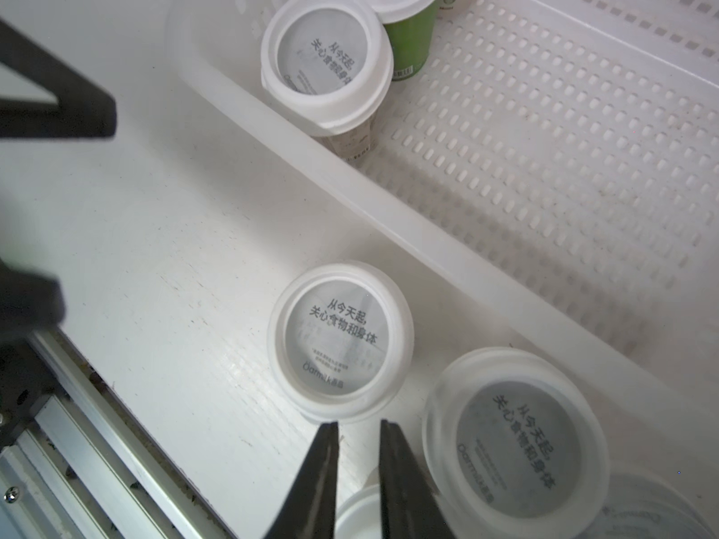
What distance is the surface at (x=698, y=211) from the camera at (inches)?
8.1

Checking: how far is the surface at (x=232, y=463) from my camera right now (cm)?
21.0

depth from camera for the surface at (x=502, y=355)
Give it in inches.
5.6

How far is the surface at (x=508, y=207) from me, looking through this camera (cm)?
21.9

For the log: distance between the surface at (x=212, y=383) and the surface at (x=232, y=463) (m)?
0.053

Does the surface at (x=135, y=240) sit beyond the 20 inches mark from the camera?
No

